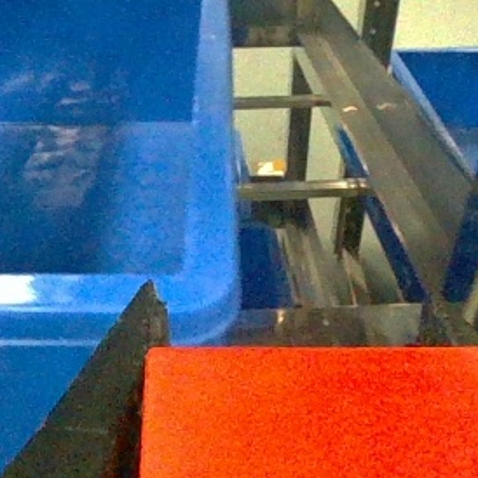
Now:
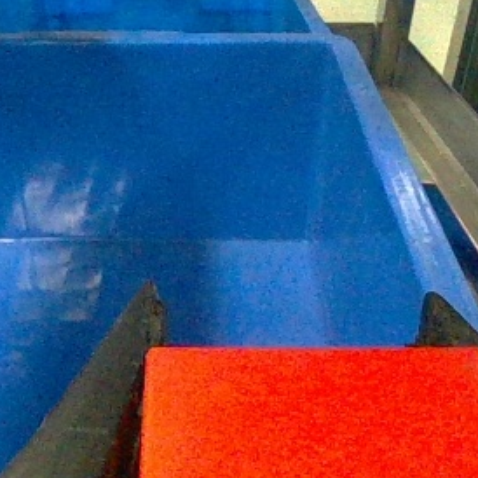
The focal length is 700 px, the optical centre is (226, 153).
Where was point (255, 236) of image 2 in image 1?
[161, 120]
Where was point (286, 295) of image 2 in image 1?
[179, 156]
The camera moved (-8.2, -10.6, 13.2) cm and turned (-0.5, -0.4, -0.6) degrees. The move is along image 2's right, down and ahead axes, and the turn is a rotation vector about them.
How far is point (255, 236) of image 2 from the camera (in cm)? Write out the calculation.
Match in image 1: (161, 120)
Lens distortion: small
With the camera's turn undone = (161, 120) rotated by (0.5, 0.4, 0.6) degrees = (166, 113)
Disparity in y = 113 - 236 = -123 px
Pixels from centre = 113 - 153 = -40 px
Depth = (focal length * move down - pixels from centre * move ahead) / disparity = (700 * (-10.6) - (-40) * 13.2) / (-123) = (-7420 - (-528)) / (-123) = -6892 / (-123) = 56.0 cm
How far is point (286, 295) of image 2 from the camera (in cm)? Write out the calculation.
Match in image 1: (179, 156)
Lens distortion: small
With the camera's turn undone = (179, 156) rotated by (0.5, 0.4, 0.6) degrees = (184, 149)
Disparity in y = 149 - 295 = -146 px
Pixels from centre = 149 - 153 = -4 px
Depth = (focal length * move down - pixels from centre * move ahead) / disparity = (700 * (-10.6) - (-4) * 13.2) / (-146) = (-7420 - (-52.8)) / (-146) = -7367.2 / (-146) = 50.5 cm
